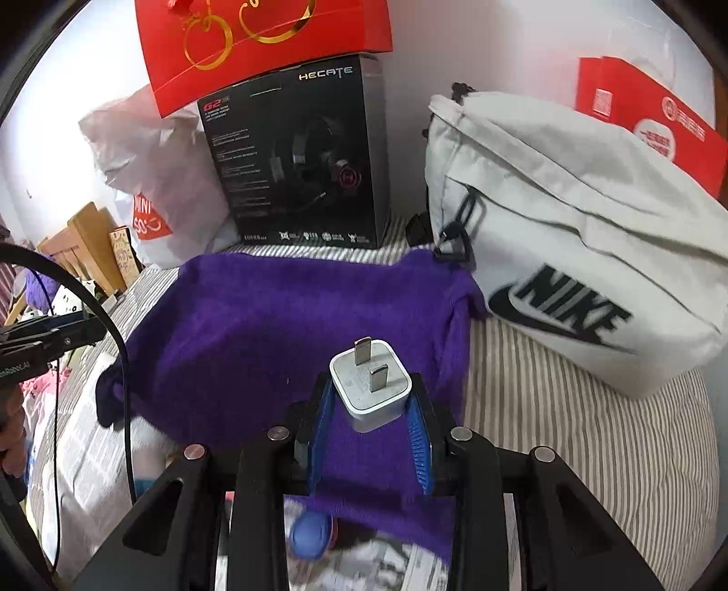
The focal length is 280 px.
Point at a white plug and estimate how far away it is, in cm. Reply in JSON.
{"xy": [372, 382], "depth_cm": 9.5}
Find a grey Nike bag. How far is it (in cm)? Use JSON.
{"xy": [600, 249], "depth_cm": 14.3}
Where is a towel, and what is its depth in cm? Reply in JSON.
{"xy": [239, 339], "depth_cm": 25.5}
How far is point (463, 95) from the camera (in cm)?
17.5
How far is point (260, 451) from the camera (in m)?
0.07
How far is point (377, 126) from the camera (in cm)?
26.2
